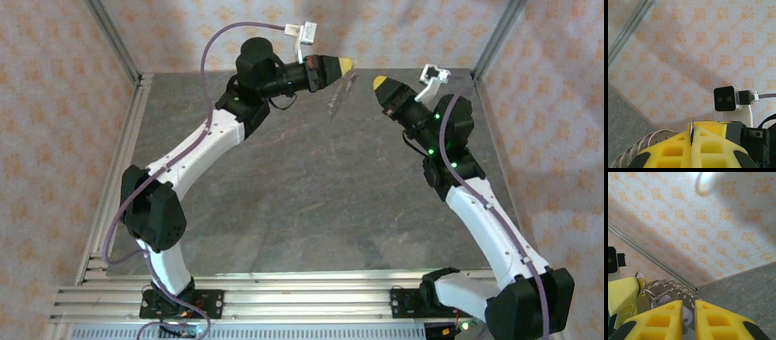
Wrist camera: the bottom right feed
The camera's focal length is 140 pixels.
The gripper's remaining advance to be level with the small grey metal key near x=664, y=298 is 0.03 metres.
